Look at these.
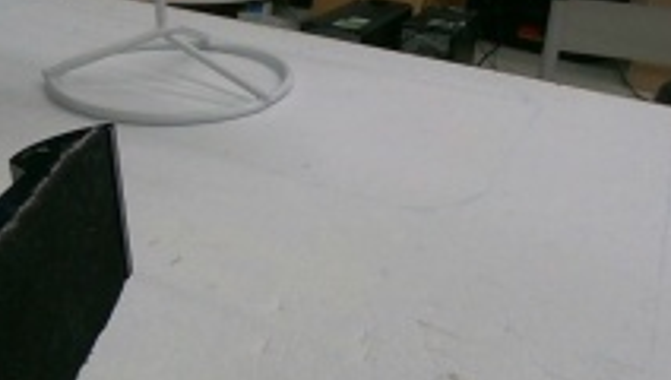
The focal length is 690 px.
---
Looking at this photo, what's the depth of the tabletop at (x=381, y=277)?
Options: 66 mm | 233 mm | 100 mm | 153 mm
233 mm
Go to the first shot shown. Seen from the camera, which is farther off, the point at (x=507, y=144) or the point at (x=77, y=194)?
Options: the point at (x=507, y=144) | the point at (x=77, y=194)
the point at (x=507, y=144)
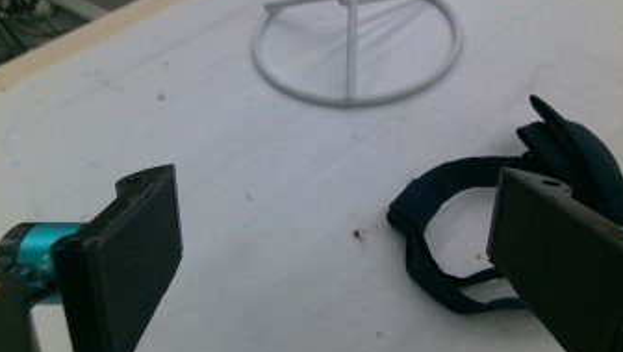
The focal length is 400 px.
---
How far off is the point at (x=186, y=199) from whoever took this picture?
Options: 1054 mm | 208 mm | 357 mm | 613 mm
208 mm
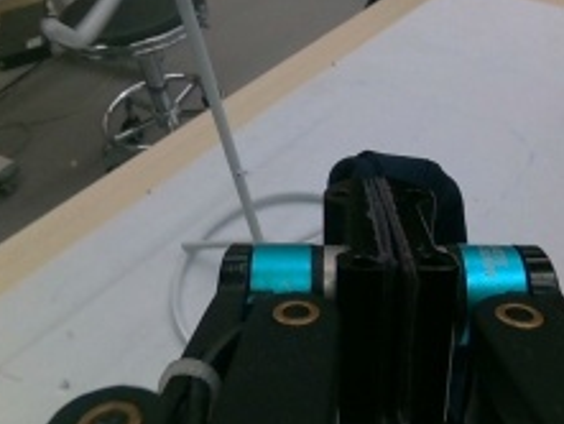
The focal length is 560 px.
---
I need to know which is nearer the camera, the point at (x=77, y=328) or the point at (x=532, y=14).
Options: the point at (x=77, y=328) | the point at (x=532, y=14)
the point at (x=77, y=328)
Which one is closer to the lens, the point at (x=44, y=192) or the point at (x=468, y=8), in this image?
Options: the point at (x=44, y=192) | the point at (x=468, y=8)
the point at (x=468, y=8)
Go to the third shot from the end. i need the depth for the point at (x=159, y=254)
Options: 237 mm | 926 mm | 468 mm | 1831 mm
237 mm
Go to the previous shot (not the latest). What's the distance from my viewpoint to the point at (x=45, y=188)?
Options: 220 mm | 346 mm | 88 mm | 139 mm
220 mm
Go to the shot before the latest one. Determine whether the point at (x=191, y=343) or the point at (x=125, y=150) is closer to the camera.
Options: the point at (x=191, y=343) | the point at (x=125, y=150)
the point at (x=191, y=343)
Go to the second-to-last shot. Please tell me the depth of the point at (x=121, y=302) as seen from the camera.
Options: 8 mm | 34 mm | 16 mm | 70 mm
70 mm
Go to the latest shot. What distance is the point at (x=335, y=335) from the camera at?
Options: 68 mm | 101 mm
68 mm
